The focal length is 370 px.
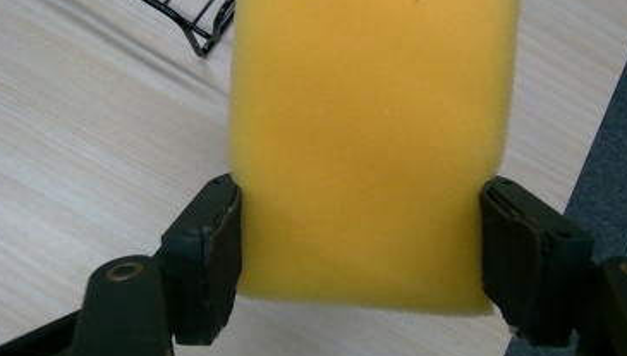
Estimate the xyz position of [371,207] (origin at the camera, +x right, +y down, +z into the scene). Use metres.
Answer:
(0.014, 0.007, 0.091)

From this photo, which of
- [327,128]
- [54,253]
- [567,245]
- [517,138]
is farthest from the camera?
[517,138]

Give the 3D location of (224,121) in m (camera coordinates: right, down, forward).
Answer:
(-0.051, -0.033, 0.218)

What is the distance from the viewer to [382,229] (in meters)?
0.092

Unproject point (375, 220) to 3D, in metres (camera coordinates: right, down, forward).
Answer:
(0.015, 0.011, 0.092)

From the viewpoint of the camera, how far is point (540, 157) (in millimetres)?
225

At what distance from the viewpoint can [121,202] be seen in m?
0.209

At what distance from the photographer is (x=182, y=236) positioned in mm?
69

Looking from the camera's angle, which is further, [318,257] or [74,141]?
[74,141]

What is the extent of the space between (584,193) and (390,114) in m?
0.958

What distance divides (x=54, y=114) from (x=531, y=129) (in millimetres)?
282

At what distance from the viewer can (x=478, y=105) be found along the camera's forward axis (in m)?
0.087

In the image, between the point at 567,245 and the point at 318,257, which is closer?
the point at 567,245

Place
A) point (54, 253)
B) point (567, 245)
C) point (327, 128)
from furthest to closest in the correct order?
point (54, 253) → point (327, 128) → point (567, 245)

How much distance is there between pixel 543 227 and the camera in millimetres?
69

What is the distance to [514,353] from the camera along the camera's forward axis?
2.582 ft

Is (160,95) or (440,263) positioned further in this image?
(160,95)

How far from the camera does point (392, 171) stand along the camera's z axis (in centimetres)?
9.0

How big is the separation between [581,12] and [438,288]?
0.810ft

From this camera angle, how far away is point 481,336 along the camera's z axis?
0.210 meters

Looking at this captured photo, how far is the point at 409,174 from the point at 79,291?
19.6 cm

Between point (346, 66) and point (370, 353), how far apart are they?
17.2 cm

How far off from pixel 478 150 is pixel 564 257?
31 mm
